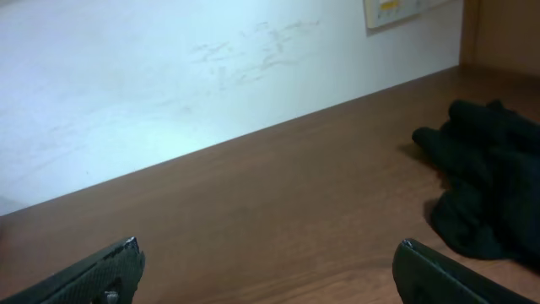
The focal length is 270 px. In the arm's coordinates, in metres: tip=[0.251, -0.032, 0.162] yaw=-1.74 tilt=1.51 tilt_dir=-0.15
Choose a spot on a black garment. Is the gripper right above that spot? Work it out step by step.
Black garment: pixel (483, 149)
Going straight down, the gripper lands: below the image
Error right in the image ≈ 0.227 m
Error up in the image ≈ 0.222 m
Image right, in the arm's axes = (cos(yaw), sin(yaw)) = (cos(-1.74), sin(-1.74)) = (-0.168, -0.986)
Image up, in the arm's axes = (-sin(yaw), cos(yaw)) = (0.986, -0.168)
Move = error right * image right + error up * image up = 0.227 * (-0.168, -0.986) + 0.222 * (0.986, -0.168) = (0.181, -0.261) m
New position = tip + move = (0.251, -0.032) + (0.181, -0.261) = (0.432, -0.293) m
Distance to move = sqrt(0.181^2 + (-0.261)^2) = 0.318 m
Lined up (within 0.02 m)? 0.318 >= 0.02, so no
